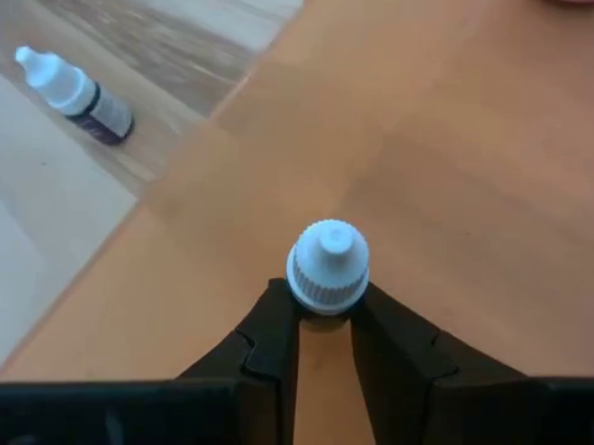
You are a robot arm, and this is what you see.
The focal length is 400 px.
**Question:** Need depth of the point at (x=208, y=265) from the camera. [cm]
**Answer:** 14.3 cm.

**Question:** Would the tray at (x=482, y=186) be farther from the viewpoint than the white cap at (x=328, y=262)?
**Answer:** yes

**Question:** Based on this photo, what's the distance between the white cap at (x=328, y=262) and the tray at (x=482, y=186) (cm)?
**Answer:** Roughly 7.4 cm in a straight line.

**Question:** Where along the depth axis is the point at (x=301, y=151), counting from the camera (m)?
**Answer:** 0.148 m, roughly.

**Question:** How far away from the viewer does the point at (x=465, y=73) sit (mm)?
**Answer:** Close to 141 mm.

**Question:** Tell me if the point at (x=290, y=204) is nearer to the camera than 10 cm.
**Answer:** no

